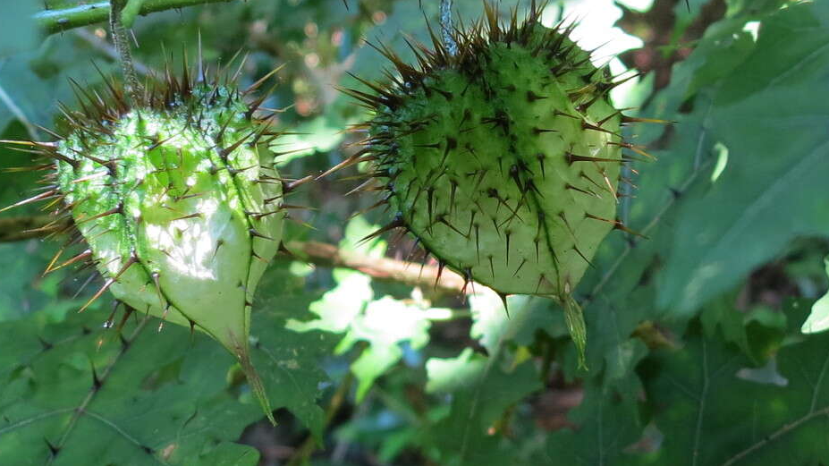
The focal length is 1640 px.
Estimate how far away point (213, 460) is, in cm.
29.0
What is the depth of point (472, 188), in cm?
27.4
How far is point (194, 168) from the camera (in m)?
0.267
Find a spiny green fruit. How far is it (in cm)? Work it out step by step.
Pixel: (170, 199)
Edge pixels: (111, 79), (268, 409)
Apparent span = sqrt((268 - 111)^2 + (409 - 79)^2) = 365 px
Real span ≈ 6.0 cm
Distance = focal length * real span / apparent span = 1640 * 6.0 / 365 = 27.0 cm
